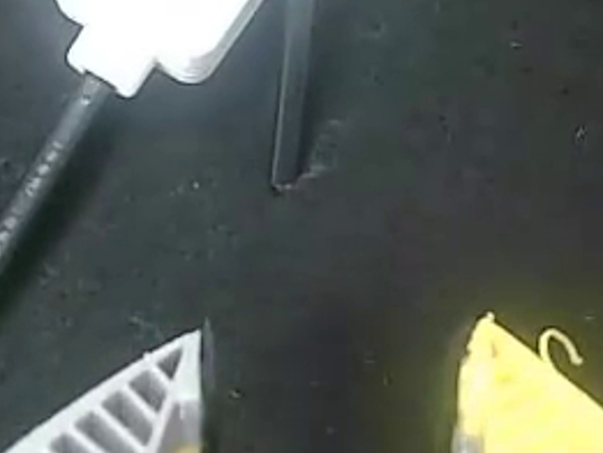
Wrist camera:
What's the depth of point (479, 280) in this frame, in centimeters?
About 17.0 centimeters
What's the camera depth reading for point (236, 366), in centimeters?
About 16.3 centimeters
ok so point (557, 287) and point (162, 451), which one is further away from the camera in this shot
Point (557, 287)
What is the depth value of point (285, 209), in centimeters?
About 16.7 centimeters
Depth reading at point (179, 107), in centimeters?
About 16.7 centimeters
